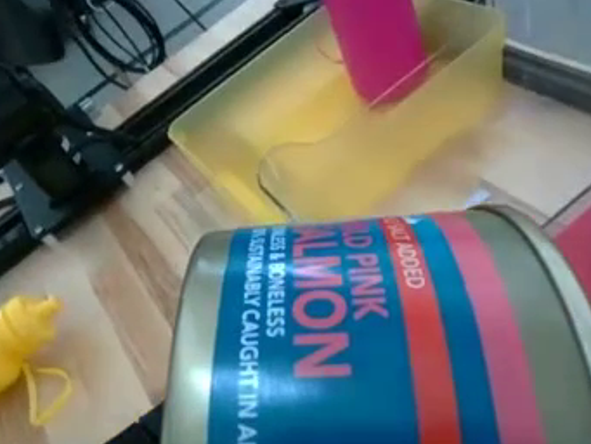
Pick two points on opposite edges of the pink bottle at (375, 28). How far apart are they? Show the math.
Actual span ≈ 6.9 cm
Edge pixels: (336, 37), (416, 19)
Apparent span = √((416 - 336)² + (37 - 19)²) = 82 px
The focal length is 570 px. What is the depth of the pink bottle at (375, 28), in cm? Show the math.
Distance = focal length × actual span / apparent span = 570 × 6.9 / 82 = 48.0 cm
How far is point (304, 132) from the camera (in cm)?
55.6
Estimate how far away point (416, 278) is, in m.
0.065
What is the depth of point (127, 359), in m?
0.468
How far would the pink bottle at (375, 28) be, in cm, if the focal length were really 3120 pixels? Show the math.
Distance = focal length × actual span / apparent span = 3120 × 6.9 / 82 = 262.5 cm
